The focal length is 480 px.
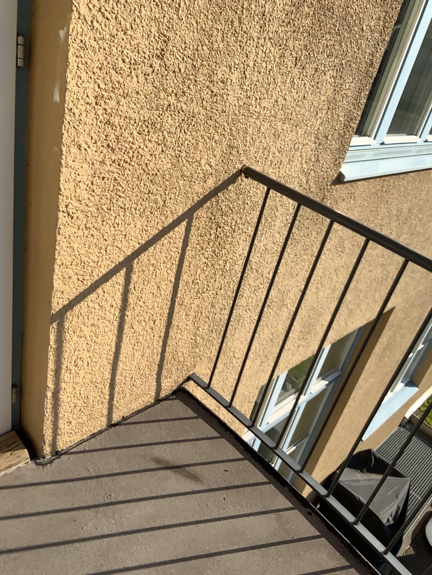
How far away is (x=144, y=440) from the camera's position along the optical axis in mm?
1866

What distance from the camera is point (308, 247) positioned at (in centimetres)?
233

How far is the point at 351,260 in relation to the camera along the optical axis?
2672 mm

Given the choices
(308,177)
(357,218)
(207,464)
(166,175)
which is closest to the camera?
(166,175)

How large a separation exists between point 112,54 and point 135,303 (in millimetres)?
795

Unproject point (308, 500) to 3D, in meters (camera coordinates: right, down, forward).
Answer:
(0.34, 0.80, 1.78)

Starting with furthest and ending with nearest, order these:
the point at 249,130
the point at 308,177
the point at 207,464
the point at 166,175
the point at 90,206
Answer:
the point at 308,177 > the point at 207,464 > the point at 249,130 > the point at 166,175 > the point at 90,206

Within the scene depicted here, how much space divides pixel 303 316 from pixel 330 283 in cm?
31

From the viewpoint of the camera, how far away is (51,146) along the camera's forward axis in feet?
3.86

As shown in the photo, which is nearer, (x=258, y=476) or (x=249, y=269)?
(x=258, y=476)

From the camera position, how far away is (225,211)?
1.73 meters

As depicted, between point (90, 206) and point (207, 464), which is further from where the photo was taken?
point (207, 464)

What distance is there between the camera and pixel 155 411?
6.56 feet

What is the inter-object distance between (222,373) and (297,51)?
1.45 metres

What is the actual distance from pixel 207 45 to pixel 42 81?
447mm

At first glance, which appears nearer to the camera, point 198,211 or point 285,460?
point 198,211

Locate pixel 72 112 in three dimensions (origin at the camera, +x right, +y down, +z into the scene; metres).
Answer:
(-0.34, -0.41, 1.12)

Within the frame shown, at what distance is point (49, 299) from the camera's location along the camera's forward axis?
139cm

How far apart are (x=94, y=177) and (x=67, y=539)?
3.61ft

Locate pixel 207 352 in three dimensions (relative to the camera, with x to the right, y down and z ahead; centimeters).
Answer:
(-4, 30, 216)

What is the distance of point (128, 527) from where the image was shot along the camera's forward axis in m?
1.56

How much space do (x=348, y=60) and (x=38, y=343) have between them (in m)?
1.50

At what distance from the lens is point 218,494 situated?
1.73 m
